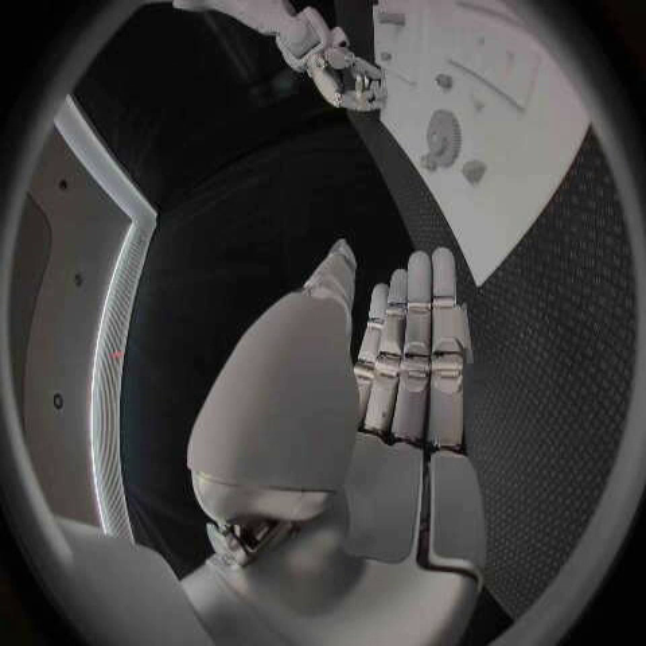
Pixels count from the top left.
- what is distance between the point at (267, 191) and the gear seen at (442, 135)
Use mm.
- Best guess: 1153 millimeters.
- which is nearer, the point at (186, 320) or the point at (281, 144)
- The point at (186, 320) is closer to the camera.
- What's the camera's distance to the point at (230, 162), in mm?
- Looks like 1288 millimeters.
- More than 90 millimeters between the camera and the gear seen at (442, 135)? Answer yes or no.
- yes
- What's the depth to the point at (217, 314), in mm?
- Depth: 826 millimeters.
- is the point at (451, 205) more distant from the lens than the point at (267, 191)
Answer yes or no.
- no
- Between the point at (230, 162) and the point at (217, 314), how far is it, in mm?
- It's about 1241 millimeters.
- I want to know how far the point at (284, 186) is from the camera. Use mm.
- 1042 millimeters or so.
